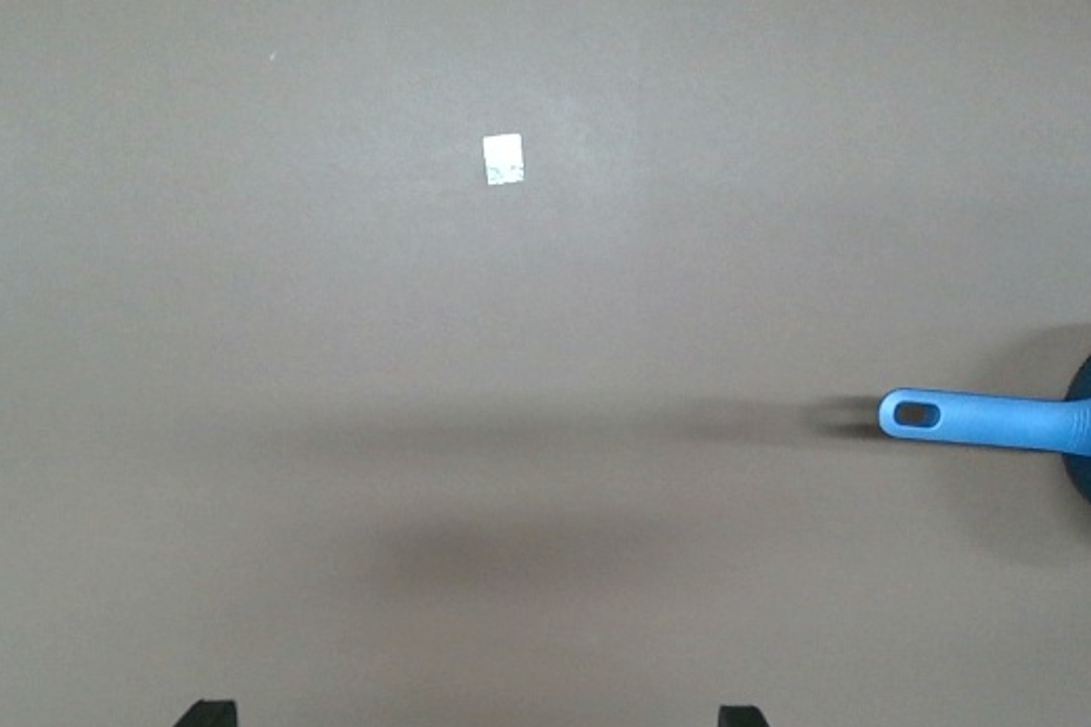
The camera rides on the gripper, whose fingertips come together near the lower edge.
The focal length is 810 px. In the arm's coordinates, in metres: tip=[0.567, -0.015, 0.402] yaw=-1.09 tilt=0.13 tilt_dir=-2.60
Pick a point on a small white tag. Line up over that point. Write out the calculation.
Small white tag: at (505, 158)
Spot straight below the gripper: (512, 373)
Offset right in the picture ≈ 0.000 m
Offset up in the picture ≈ 0.147 m
Picture right, in the arm's axes = (cos(yaw), sin(yaw)) = (cos(-1.09), sin(-1.09)) = (0.462, -0.887)
Picture up, in the arm's axes = (-sin(yaw), cos(yaw)) = (0.887, 0.462)
Move = offset right × picture right + offset up × picture up = 0.000 × (0.462, -0.887) + 0.147 × (0.887, 0.462) = (0.130, 0.068) m
Goal = tip + move = (0.567, -0.015) + (0.130, 0.068) = (0.697, 0.053) m
Length of the move = √(0.130² + 0.068²) = 0.147 m
Already lined up (within 0.02 m)? 0.147 ≥ 0.02, so no
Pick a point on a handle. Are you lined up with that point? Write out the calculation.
Handle: at (985, 417)
Spot straight below the gripper: (512, 373)
Offset right in the picture ≈ 0.291 m
Offset up in the picture ≈ -0.019 m
Picture right, in the arm's axes = (cos(yaw), sin(yaw)) = (cos(-1.09), sin(-1.09)) = (0.462, -0.887)
Picture up, in the arm's axes = (-sin(yaw), cos(yaw)) = (0.887, 0.462)
Move = offset right × picture right + offset up × picture up = 0.291 × (0.462, -0.887) + (-0.019) × (0.887, 0.462) = (0.118, -0.267) m
Goal = tip + move = (0.567, -0.015) + (0.118, -0.267) = (0.685, -0.282) m
Length of the move = √(0.118² + (-0.267)²) = 0.292 m
Lined up (within 0.02 m)? 0.292 ≥ 0.02, so no
